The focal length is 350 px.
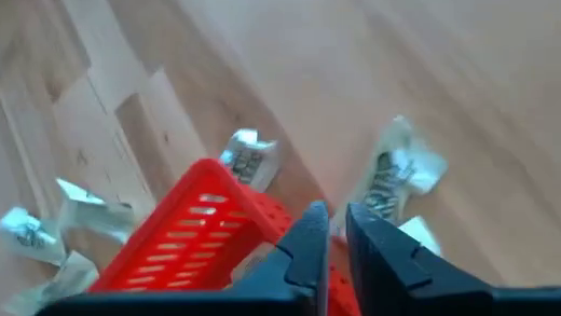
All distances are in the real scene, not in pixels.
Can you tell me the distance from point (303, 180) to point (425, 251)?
10.1cm

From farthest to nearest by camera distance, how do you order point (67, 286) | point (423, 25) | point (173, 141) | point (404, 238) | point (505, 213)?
point (67, 286) → point (173, 141) → point (423, 25) → point (505, 213) → point (404, 238)

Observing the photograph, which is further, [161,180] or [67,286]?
[67,286]

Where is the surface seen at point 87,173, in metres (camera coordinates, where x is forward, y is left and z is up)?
(0.234, 0.123, -0.010)

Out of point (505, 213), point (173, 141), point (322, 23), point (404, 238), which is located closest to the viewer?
point (404, 238)

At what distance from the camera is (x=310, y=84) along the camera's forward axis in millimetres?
172

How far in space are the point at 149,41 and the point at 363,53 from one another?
13.7cm

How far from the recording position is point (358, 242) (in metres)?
0.085

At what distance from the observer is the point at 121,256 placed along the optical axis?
0.150 m

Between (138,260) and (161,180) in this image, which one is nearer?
(138,260)

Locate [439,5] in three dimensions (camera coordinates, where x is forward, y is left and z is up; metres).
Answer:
(0.148, -0.071, 0.067)

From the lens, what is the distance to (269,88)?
0.598ft

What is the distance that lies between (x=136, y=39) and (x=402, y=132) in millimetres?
177

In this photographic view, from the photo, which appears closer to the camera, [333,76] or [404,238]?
[404,238]

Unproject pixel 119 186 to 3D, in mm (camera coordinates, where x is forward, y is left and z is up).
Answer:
(221, 98, -17)

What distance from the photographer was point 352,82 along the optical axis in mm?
163

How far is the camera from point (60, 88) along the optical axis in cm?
25.4

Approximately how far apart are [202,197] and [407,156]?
0.292 feet

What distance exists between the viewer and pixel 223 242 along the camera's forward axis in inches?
6.86

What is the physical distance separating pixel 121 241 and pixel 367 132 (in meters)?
0.157

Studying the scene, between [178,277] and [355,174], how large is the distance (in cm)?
9.8

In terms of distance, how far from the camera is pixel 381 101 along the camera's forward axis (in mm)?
156

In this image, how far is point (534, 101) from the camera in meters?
0.129
